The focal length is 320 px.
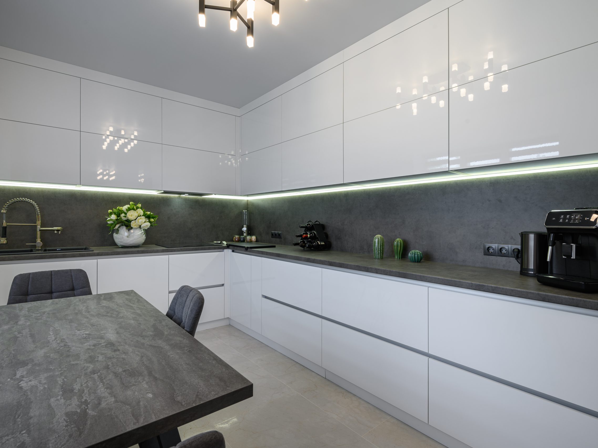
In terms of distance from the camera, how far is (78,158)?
3.08m

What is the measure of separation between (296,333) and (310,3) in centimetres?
247

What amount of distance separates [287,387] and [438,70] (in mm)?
2416

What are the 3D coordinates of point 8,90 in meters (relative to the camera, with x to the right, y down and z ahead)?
(-2.50, -1.15, 2.77)

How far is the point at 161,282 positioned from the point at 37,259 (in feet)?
3.32

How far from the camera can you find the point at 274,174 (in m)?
3.51

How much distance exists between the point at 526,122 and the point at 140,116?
344 centimetres

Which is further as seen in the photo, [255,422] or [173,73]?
[173,73]

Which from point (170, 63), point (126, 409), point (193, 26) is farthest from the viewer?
point (170, 63)

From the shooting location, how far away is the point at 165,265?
10.8 ft

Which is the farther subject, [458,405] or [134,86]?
[134,86]

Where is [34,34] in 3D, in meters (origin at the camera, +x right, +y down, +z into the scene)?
(-2.07, -1.49, 2.52)

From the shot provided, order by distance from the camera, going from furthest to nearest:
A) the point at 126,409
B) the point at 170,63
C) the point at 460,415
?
the point at 170,63, the point at 460,415, the point at 126,409

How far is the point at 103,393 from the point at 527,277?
6.30 ft

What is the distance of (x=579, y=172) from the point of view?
173 cm

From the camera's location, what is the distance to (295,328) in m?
2.71

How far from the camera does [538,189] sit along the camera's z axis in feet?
6.13

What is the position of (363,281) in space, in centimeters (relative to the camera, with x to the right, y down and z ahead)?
(43, 39, 211)

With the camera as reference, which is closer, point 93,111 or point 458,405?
point 458,405

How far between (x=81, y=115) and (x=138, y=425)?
3.33 metres

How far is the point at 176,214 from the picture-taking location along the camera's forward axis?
13.0 feet

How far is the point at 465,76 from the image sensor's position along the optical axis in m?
1.89

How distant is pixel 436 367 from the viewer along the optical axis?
1.70 meters
